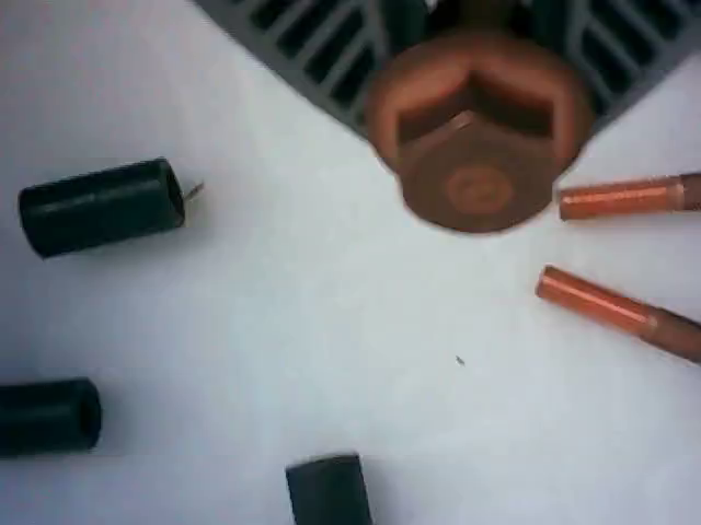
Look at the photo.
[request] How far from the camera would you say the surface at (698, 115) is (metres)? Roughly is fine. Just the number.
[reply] 0.25
